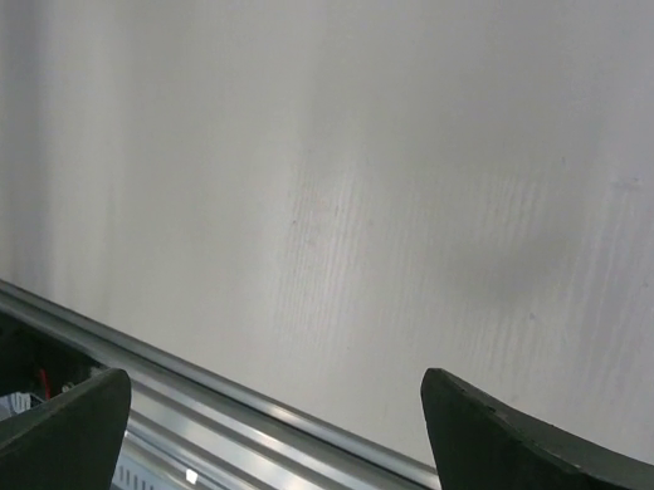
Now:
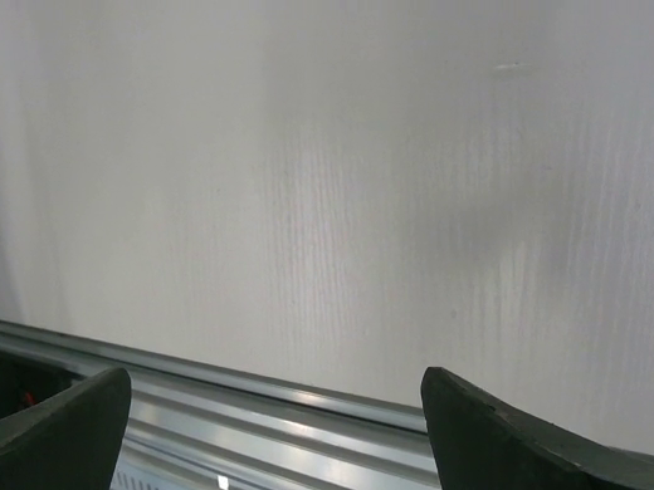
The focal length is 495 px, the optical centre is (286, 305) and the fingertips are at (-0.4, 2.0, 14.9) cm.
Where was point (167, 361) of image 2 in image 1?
[170, 358]
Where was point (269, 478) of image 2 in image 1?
[235, 481]
